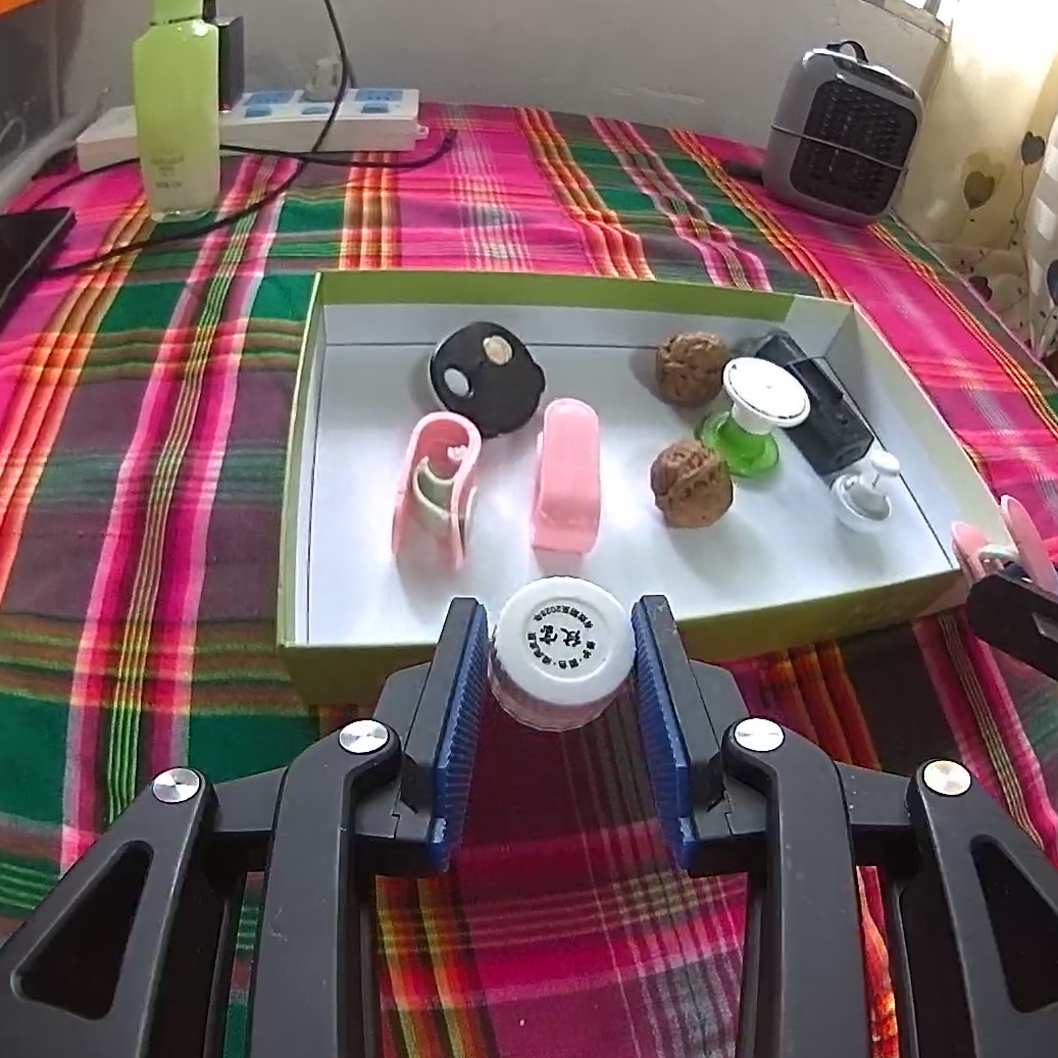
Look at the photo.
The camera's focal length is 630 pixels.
In which direction, rightward or leftward from the camera, would a sideways sweep of the small white-capped bottle at (559,648) bring it into contact with the power strip?
Leftward.
If someone looked at this image through the back of the sheet, on which side of the power strip would they see the walnut, right or left?
Left.
If the image were flipped only top to bottom, which side of the black oval fob would the green-and-white spool be on, left or right?
Right.
Compared with panning right, does panning the camera left carry less or more chance of the walnut blocking the middle of the view?
Less.
For a loop over y counting down from height-1 in top-left-origin pixel coordinates, which is reached first, the walnut or the small white-capped bottle at (559,648)?
The small white-capped bottle.
If the green-and-white spool were knocked straight sideways toward the farther of the photo's left and right edges, which edge would it head for, left or right?
Left.
